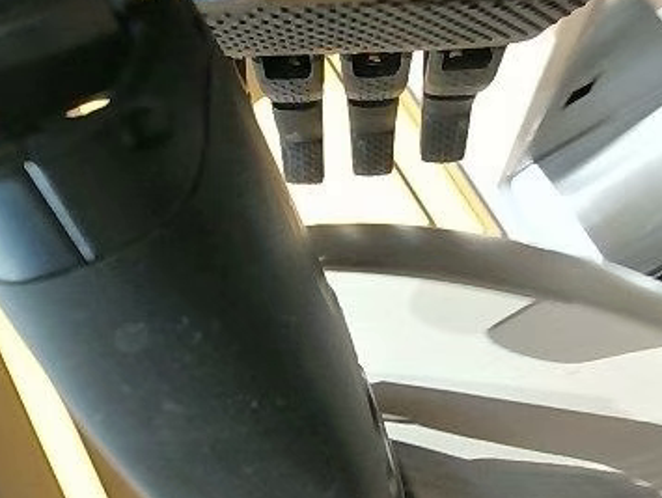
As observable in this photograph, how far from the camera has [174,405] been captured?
68mm

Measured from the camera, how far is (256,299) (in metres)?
0.07

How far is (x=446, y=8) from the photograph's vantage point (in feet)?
0.24

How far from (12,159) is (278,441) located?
4.8 cm

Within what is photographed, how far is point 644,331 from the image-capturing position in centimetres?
12.5

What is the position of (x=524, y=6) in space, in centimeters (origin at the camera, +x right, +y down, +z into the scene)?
(2.4, -3.0, 7.1)

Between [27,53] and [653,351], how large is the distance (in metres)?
0.13

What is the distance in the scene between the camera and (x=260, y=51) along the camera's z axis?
0.311 feet

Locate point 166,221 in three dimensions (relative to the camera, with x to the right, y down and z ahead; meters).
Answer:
(-0.016, -0.003, 0.055)

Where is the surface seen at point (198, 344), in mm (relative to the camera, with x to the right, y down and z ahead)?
(-15, 11, 63)

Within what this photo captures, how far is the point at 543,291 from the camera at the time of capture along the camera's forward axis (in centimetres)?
12.6

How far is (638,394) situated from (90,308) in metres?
0.15

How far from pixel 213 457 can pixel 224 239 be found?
3.3 cm

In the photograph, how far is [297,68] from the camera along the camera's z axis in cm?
13.1

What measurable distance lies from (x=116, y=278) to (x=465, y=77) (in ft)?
0.34

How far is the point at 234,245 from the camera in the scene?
0.200 ft

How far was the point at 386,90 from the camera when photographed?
5.71 inches
